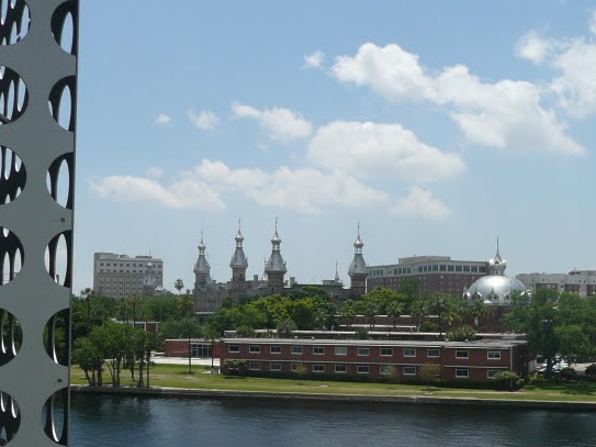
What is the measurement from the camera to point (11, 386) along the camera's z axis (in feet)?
39.9

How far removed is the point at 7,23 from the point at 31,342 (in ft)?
18.0

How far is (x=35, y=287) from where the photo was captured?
1234cm

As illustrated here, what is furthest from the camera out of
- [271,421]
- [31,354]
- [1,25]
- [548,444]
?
[271,421]

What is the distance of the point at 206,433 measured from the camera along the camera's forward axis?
63640mm

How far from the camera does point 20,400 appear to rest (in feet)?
40.0

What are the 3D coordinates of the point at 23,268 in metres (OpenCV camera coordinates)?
(-3.99, 0.66, 12.28)

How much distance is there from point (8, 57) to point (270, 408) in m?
68.7

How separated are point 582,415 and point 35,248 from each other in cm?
6968

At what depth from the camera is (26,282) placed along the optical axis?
12289 mm

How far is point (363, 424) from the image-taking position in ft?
225

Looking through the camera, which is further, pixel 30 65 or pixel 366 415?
pixel 366 415

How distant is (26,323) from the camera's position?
12.3 metres

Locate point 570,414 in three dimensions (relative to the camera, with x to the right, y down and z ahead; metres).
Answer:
(24.51, 17.19, 74.27)

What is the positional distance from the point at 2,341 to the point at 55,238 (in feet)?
7.52

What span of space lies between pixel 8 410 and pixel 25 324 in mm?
2286

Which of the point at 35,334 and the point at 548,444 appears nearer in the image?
the point at 35,334

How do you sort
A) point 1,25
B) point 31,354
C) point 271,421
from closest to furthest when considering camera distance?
point 31,354
point 1,25
point 271,421

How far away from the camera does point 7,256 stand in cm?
1390

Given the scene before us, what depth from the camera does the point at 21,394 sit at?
12.2 meters

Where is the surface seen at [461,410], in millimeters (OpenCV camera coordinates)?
(15249, 17399, 77136)

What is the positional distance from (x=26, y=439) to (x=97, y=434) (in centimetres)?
5340

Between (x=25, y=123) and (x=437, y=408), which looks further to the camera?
(x=437, y=408)
